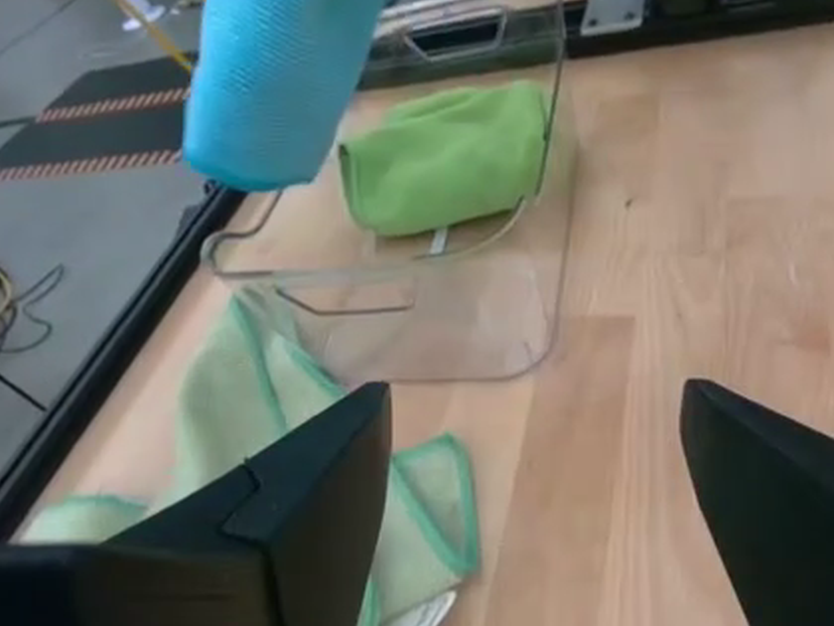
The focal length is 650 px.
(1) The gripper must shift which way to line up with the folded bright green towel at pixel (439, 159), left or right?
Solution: Hmm, left.
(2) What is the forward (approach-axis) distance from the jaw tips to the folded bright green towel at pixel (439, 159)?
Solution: Approximately 13.2 inches.
